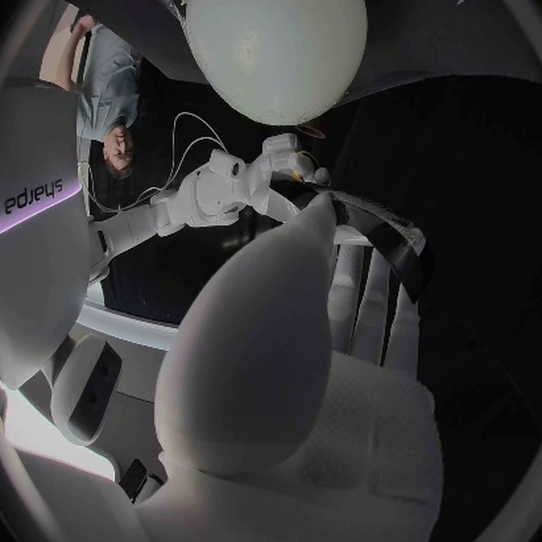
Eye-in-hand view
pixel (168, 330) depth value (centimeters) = 110.3
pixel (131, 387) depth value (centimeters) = 87.3
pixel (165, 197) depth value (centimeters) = 49.3
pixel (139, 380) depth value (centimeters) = 91.7
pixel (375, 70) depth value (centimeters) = 20.2
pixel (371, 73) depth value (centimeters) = 21.3
